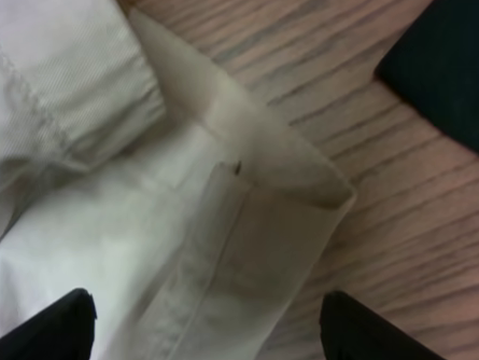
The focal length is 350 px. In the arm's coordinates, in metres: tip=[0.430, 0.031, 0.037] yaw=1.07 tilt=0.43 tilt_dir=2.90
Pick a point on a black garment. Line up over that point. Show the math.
Black garment: at (466, 67)
Spot straight below the gripper: (219, 266)
Offset right in the image ≈ 0.087 m
Offset up in the image ≈ 0.075 m
Image right, in the arm's axes = (cos(yaw), sin(yaw)) = (cos(1.07), sin(1.07)) = (0.480, 0.877)
Image up, in the arm's axes = (-sin(yaw), cos(yaw)) = (-0.877, 0.480)
Move = offset right * image right + offset up * image up = 0.087 * (0.480, 0.877) + 0.075 * (-0.877, 0.480) = (-0.024, 0.112) m
Goal = tip + move = (0.430, 0.031) + (-0.024, 0.112) = (0.406, 0.143) m
Length of the move = sqrt((-0.024)^2 + 0.112^2) = 0.115 m
Already lined up (within 0.02 m)? 0.115 >= 0.02, so no
